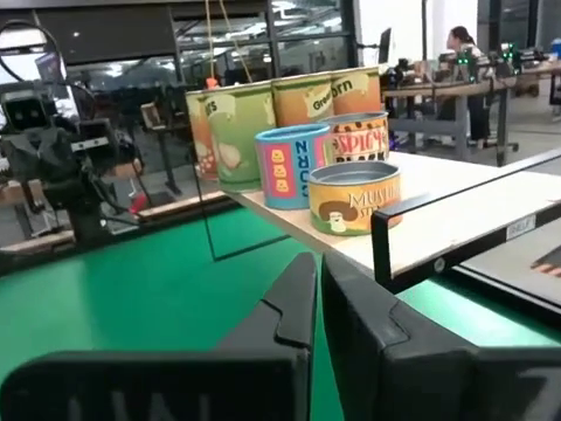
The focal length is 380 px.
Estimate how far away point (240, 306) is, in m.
0.414
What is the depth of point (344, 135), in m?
0.319
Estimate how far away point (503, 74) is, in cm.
324.0
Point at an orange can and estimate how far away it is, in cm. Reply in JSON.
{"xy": [357, 97], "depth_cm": 39.8}
